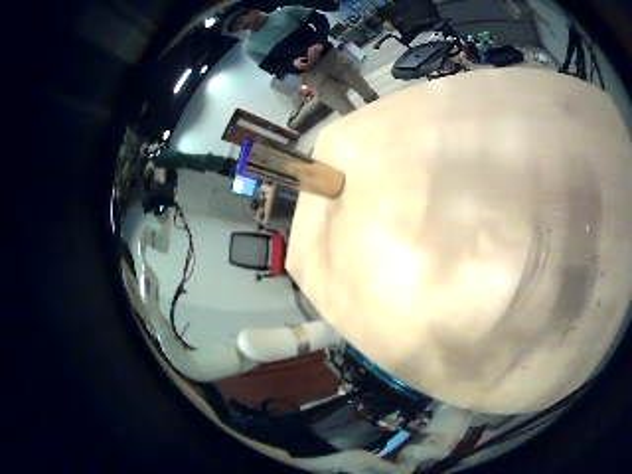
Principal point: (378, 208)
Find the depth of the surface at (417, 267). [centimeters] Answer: ~25.8 cm
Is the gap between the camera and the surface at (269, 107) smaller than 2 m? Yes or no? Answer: no
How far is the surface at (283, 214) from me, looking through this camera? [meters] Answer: ~2.158 m
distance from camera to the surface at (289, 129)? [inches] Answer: ~124.3 in
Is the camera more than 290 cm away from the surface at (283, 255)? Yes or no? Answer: no
